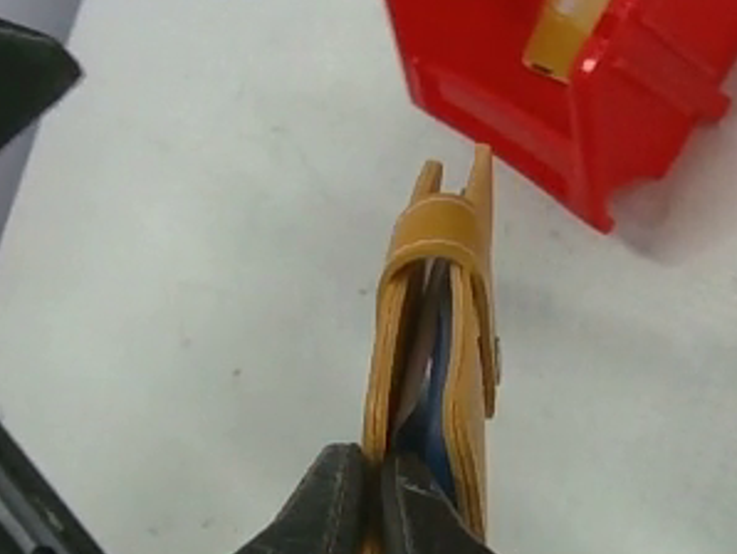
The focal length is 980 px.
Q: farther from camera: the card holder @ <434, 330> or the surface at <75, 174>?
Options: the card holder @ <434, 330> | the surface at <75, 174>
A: the surface at <75, 174>
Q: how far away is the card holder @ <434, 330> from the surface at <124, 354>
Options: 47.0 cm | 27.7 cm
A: 47.0 cm
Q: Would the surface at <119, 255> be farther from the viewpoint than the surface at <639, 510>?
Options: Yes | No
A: Yes
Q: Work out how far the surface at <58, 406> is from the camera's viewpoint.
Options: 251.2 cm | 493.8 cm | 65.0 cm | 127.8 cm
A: 65.0 cm
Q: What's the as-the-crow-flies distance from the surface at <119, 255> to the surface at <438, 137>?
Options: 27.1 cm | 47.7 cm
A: 27.1 cm
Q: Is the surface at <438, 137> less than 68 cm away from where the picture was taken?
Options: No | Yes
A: Yes
